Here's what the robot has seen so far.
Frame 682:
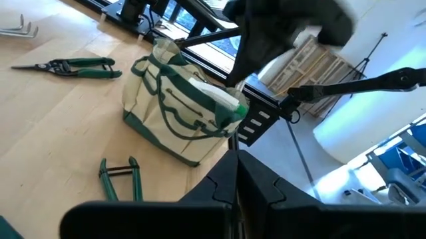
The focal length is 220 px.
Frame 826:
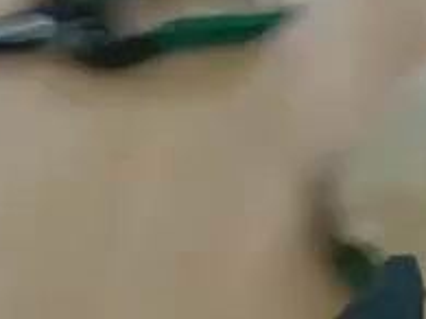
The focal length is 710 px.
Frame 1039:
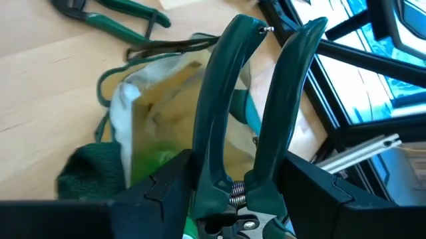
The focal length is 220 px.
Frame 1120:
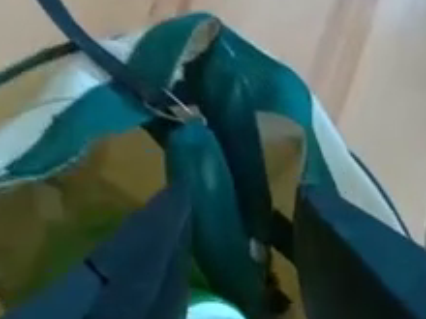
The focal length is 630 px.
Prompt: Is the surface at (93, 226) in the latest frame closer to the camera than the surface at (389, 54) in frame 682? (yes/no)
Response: Yes.

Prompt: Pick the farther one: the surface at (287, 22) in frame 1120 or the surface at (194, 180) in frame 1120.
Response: The surface at (287, 22) in frame 1120.

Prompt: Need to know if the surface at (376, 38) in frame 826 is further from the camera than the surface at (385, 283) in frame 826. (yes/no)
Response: Yes.

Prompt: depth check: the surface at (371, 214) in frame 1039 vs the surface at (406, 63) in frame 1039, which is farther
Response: The surface at (406, 63) in frame 1039.

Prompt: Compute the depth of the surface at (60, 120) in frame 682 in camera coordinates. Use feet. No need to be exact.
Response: 1 foot.

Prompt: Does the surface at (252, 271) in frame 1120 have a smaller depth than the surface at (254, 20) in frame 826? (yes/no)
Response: Yes.

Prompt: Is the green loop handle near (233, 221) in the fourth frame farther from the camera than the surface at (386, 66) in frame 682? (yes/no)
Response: No.

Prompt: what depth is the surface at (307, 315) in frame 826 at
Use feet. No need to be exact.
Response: 1 foot.

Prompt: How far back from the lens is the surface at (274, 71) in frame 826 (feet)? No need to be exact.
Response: 1 foot.

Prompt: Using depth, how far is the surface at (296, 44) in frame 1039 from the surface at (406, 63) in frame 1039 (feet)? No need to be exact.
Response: 1 foot.

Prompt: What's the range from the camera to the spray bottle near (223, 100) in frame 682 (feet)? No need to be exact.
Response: 1 foot.

